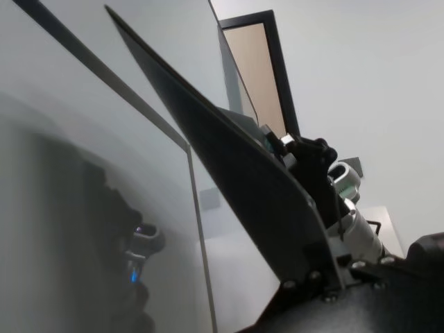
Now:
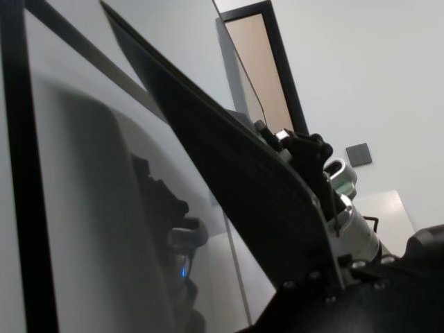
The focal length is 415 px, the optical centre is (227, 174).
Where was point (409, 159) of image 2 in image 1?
[400, 176]
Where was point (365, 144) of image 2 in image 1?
[357, 158]
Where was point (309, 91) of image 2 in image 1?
[305, 102]
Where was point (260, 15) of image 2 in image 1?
[261, 25]
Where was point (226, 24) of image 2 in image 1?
[224, 32]
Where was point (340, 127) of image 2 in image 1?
[333, 140]
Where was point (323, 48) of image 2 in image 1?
[321, 61]
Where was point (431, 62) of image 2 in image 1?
[426, 81]
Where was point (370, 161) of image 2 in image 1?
[362, 176]
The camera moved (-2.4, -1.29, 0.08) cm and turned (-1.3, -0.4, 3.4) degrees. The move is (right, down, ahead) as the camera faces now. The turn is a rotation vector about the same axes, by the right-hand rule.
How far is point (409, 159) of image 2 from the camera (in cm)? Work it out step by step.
In image 1: (400, 176)
Lens distortion: small
Without the rotation = (400, 176) rotated by (1.3, 0.4, -3.4) degrees = (403, 156)
Shift in x = 403 - 409 = -6 px, too small to triangulate
Depth: about 165.9 cm
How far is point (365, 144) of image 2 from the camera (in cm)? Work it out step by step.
In image 1: (357, 158)
Lens distortion: small
Without the rotation = (357, 158) rotated by (1.3, 0.4, -3.4) degrees = (359, 141)
Shift in x = 359 - 365 = -6 px, too small to triangulate
Depth: about 170.0 cm
